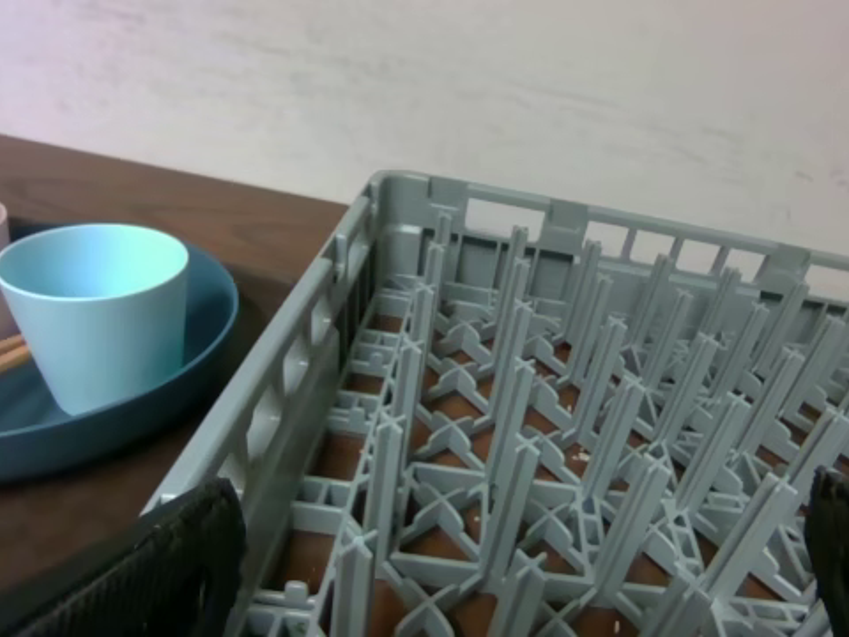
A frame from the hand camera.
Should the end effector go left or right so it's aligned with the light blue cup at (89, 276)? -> left
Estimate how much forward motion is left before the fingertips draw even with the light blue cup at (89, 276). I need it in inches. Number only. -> 7.9
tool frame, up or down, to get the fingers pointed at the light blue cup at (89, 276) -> down
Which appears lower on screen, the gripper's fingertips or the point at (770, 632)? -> the point at (770, 632)
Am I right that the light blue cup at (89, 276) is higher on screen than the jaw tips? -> yes
